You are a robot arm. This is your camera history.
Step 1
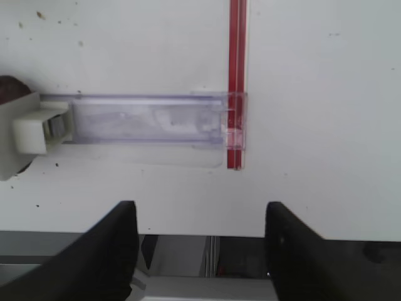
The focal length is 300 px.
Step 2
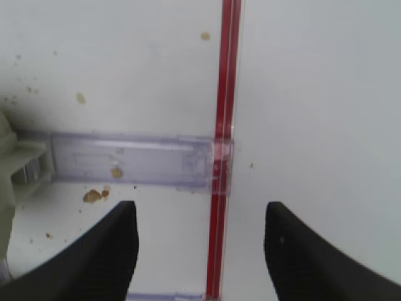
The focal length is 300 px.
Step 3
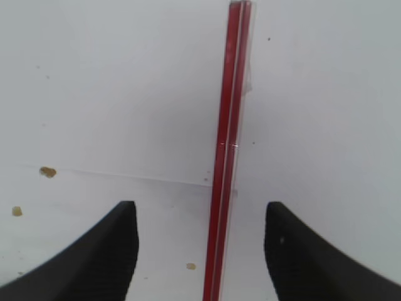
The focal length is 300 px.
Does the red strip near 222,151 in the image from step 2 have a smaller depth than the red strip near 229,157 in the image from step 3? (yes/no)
No.
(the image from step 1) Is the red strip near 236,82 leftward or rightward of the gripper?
Right.
